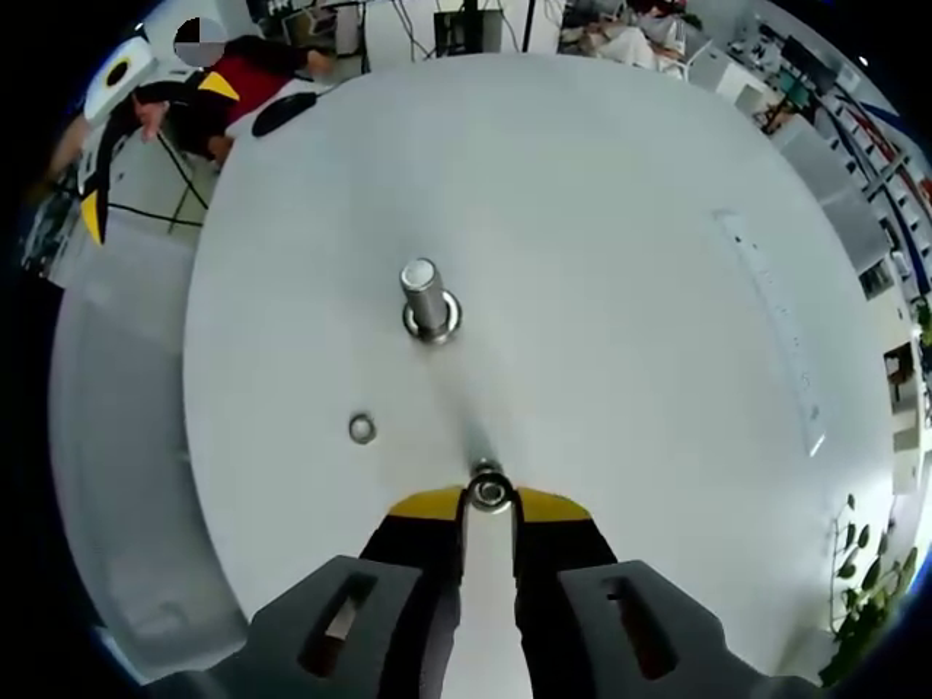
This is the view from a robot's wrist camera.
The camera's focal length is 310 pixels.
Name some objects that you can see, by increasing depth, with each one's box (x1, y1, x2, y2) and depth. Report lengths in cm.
1. metal bolt: [469, 460, 513, 514], 12.3 cm
2. metal bolt: [400, 258, 462, 344], 16.3 cm

